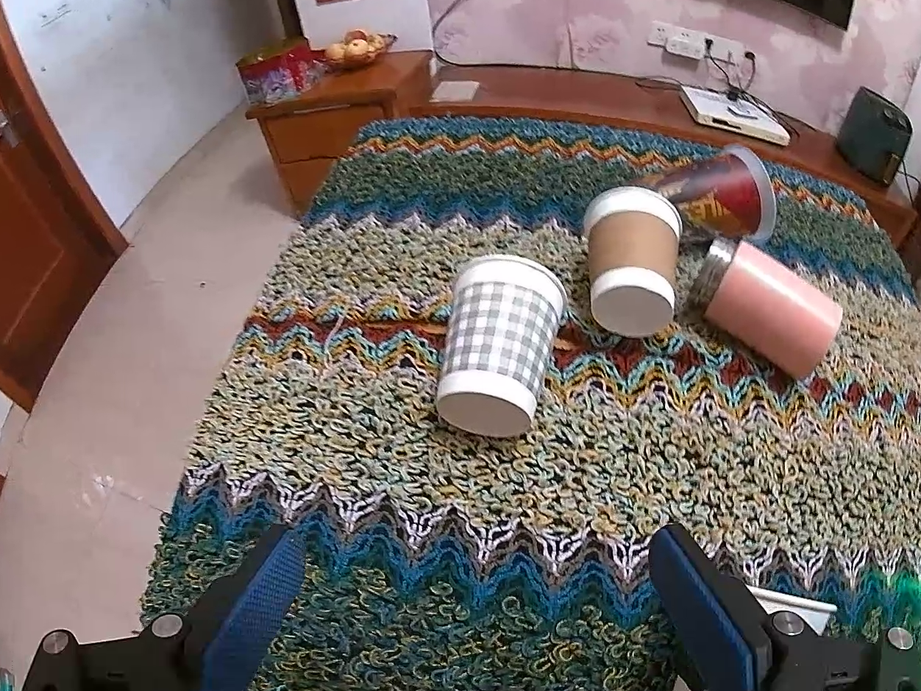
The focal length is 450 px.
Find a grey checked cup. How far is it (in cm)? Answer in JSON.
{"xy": [500, 344], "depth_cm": 22.7}
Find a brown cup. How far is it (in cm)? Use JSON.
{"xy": [632, 257], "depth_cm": 24.9}
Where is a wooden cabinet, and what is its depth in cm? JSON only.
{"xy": [339, 110], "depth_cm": 102.6}
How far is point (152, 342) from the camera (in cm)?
122.0
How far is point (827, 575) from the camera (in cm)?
20.3
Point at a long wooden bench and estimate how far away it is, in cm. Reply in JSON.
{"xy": [618, 96], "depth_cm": 110.5}
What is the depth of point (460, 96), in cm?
112.2
